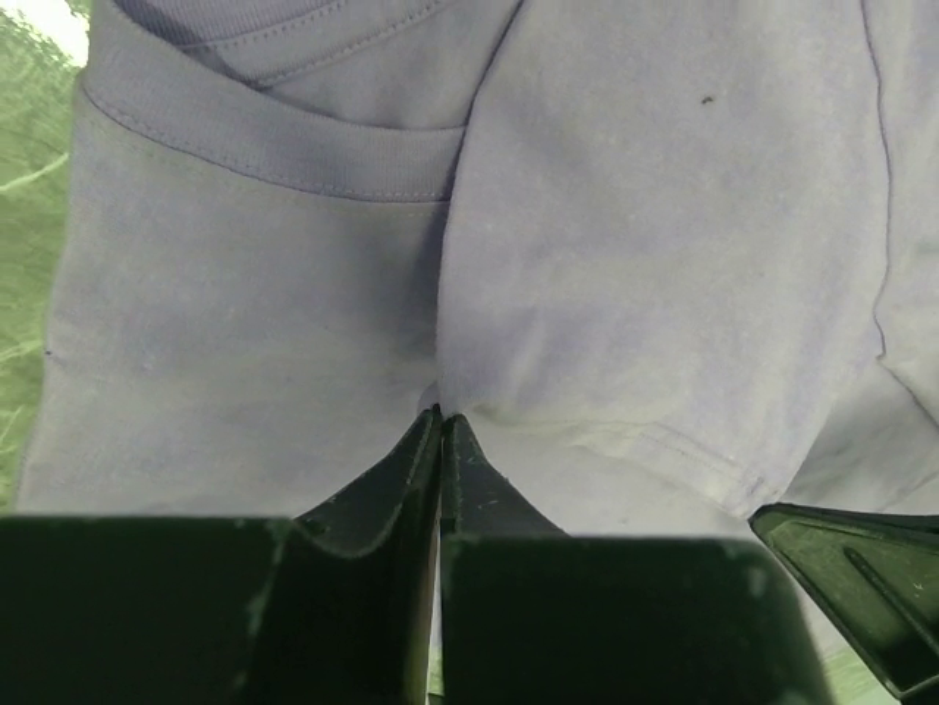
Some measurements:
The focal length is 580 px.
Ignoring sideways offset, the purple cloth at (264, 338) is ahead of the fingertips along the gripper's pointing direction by 25 millimeters.
